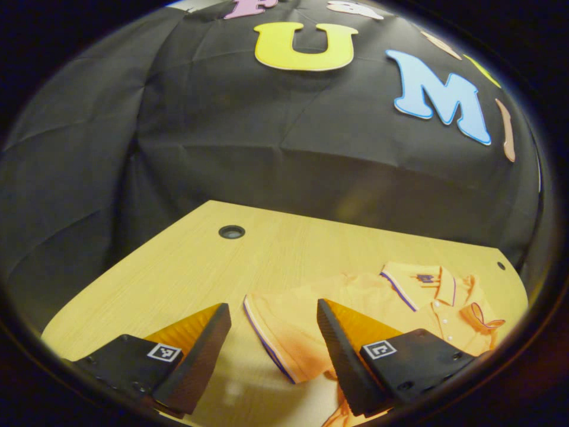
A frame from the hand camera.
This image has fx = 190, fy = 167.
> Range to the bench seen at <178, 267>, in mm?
Looks like 264 mm.
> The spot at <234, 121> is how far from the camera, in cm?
The camera is 46.2 cm from the spot at <234, 121>.
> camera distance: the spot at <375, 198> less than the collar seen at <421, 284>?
No
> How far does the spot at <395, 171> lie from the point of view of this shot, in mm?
Its depth is about 420 mm.
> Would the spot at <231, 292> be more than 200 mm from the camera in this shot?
Yes
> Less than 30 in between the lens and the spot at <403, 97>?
Yes
